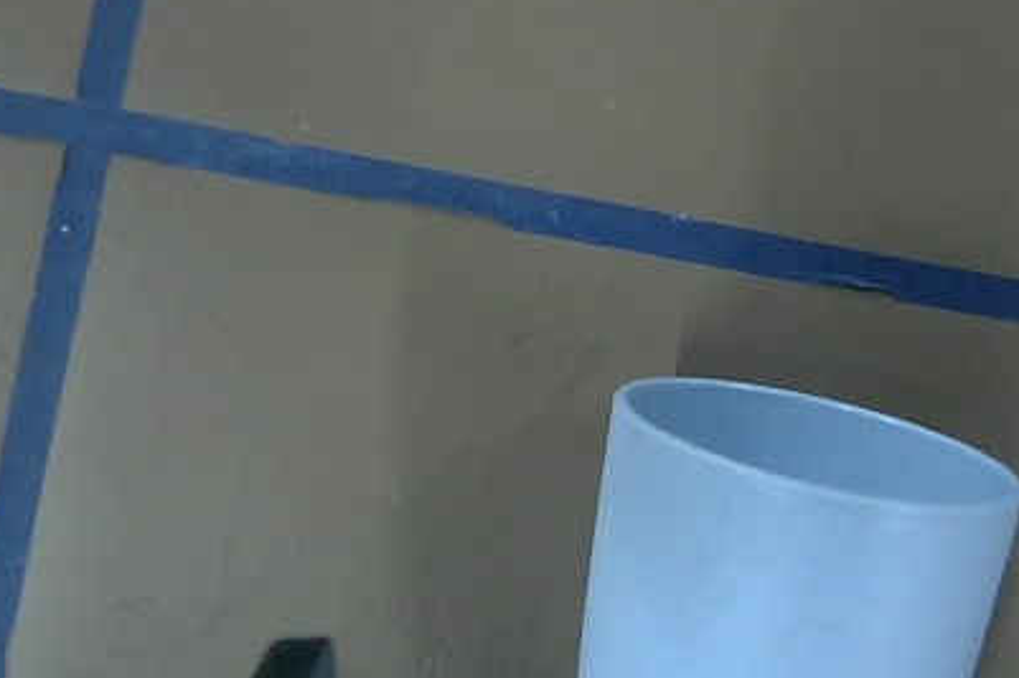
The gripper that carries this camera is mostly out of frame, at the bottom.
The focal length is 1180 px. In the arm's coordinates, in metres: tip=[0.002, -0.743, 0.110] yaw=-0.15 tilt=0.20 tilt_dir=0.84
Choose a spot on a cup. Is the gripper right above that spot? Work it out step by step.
Cup: at (801, 559)
Where the gripper would land: (643, 582)
Offset right in the image ≈ 0.024 m
Offset up in the image ≈ 0.006 m
Image right, in the arm's axes = (cos(yaw), sin(yaw)) = (cos(-0.15), sin(-0.15)) = (0.989, -0.149)
Image up, in the arm's axes = (-sin(yaw), cos(yaw)) = (0.149, 0.989)
Move = offset right * image right + offset up * image up = 0.024 * (0.989, -0.149) + 0.006 * (0.149, 0.989) = (0.025, 0.002) m
Goal = tip + move = (0.002, -0.743) + (0.025, 0.002) = (0.027, -0.741) m
Distance to move = sqrt(0.025^2 + 0.002^2) = 0.025 m
Lined up (within 0.02 m)? 0.025 >= 0.02, so no
